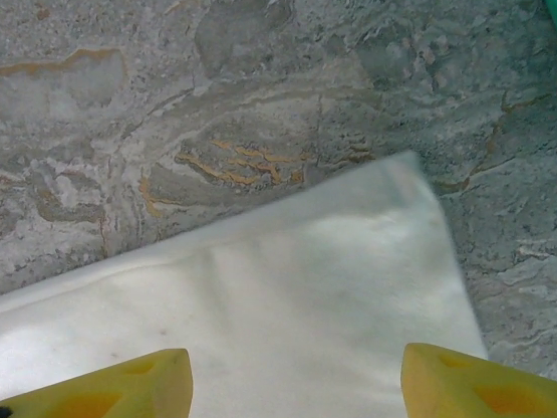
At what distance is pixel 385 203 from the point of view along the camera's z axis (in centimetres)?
11.6

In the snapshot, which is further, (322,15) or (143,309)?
(143,309)

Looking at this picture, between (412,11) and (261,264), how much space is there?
86 mm

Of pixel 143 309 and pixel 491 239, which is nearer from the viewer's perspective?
pixel 491 239

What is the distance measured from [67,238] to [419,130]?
121 millimetres

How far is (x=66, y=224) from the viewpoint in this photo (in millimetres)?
137

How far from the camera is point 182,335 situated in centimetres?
13.7

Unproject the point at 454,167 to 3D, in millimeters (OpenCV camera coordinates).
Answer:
(51, -12, 111)

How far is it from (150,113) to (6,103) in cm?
5.1

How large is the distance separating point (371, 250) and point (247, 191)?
0.04 metres

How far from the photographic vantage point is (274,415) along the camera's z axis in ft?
0.45

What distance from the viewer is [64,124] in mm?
130

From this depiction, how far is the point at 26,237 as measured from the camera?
14.1 centimetres

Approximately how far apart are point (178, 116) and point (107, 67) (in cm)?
2.7

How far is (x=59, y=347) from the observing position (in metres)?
0.15

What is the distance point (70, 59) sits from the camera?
12.6cm

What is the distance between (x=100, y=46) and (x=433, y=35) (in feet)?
0.32

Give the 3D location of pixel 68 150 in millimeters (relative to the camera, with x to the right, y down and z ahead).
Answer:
(-69, -19, 131)

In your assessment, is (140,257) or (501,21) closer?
(501,21)

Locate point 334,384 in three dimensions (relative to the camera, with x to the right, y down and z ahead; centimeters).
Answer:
(1.9, 5.9, 13.0)

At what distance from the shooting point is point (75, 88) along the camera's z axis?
0.417ft
